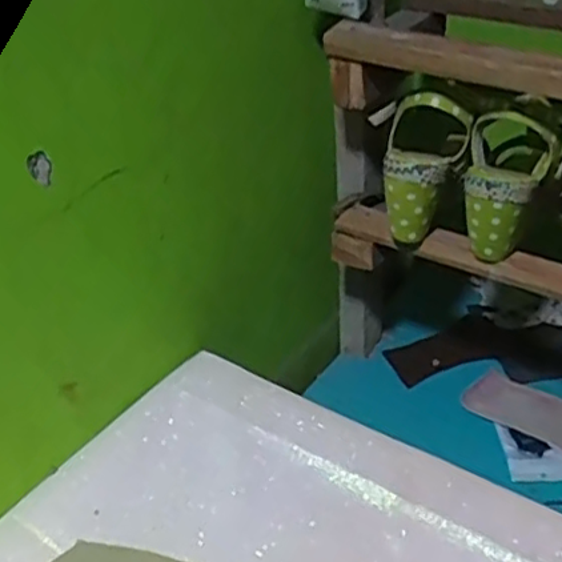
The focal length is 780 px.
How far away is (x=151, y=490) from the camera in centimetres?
67.3

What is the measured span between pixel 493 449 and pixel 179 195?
447 mm

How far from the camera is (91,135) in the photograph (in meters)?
0.605

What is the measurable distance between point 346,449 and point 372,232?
22.9 centimetres

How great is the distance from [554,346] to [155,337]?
51.8cm

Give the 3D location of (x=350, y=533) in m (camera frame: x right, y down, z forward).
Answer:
(0.056, 0.200, 0.623)

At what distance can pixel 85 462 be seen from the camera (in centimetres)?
69.0

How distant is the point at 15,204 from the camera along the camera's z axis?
566mm

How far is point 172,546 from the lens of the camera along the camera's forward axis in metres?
0.640

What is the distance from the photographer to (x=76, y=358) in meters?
0.669

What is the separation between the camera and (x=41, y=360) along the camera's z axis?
2.081 feet

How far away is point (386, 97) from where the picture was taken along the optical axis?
72.5cm

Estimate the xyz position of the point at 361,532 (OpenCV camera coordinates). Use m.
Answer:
(0.064, 0.199, 0.622)

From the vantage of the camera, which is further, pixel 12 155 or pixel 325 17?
pixel 325 17

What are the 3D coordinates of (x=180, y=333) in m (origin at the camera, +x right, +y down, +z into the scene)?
(-0.102, 0.053, 0.803)

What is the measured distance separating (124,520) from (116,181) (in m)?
0.277

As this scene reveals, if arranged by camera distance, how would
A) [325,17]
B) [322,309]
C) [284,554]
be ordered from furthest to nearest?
[322,309] > [325,17] > [284,554]

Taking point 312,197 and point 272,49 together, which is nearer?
point 272,49

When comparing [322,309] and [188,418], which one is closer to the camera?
[188,418]

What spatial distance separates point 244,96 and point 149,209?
0.484ft

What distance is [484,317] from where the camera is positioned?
1012mm

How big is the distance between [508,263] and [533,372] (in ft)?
0.897

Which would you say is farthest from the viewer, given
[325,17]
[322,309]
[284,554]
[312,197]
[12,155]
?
[322,309]
